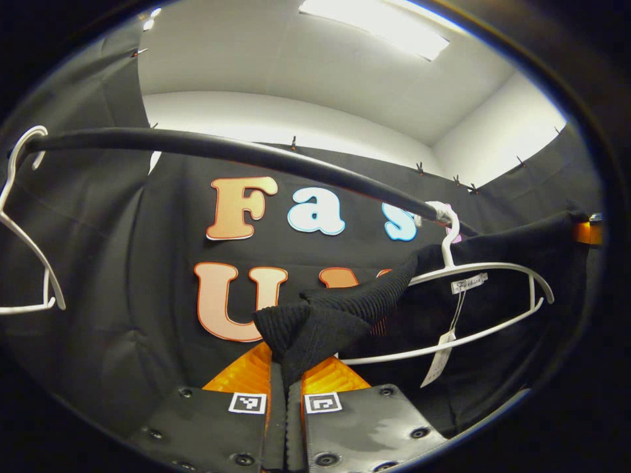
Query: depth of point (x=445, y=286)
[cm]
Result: Point (x=445, y=286) has a depth from the camera of 17.8 centimetres.
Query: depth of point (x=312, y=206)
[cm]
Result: Point (x=312, y=206) has a depth from the camera of 84.4 centimetres.
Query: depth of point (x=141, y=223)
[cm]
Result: Point (x=141, y=223) has a depth from the camera of 62.4 centimetres.
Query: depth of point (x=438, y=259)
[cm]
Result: Point (x=438, y=259) has a depth from the camera of 21.1 centimetres.
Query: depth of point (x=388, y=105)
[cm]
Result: Point (x=388, y=105) has a depth from the camera of 157.2 centimetres.
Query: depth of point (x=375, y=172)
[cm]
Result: Point (x=375, y=172) has a depth from the camera of 94.6 centimetres.
